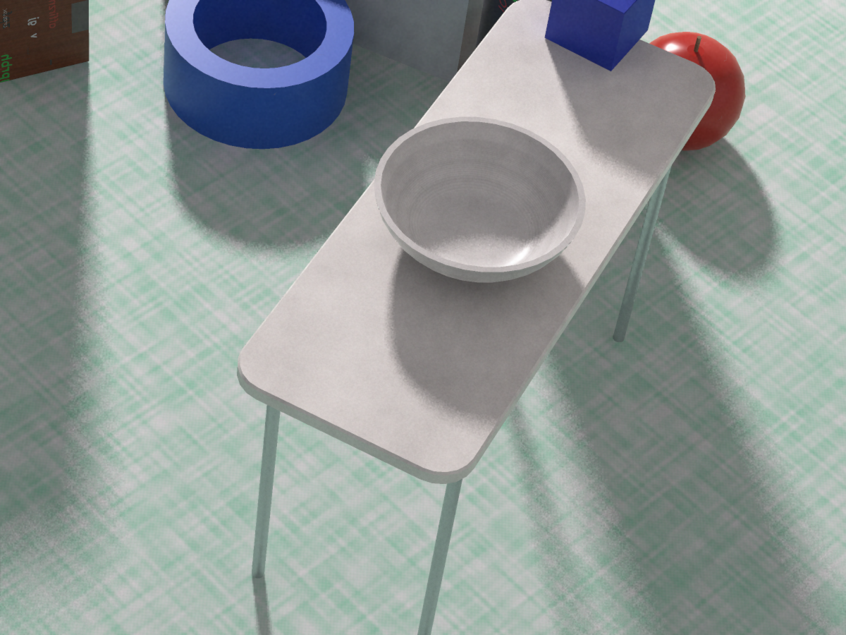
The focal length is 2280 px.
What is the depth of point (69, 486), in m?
1.13
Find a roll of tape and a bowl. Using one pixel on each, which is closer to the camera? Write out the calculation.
Roll of tape: pixel (255, 93), depth: about 126.3 cm
Bowl: pixel (479, 198), depth: about 103.7 cm
Compare the depths: 103.7 < 126.3
Closer to the camera: bowl
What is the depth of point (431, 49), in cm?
133.7
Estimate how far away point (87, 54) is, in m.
1.32
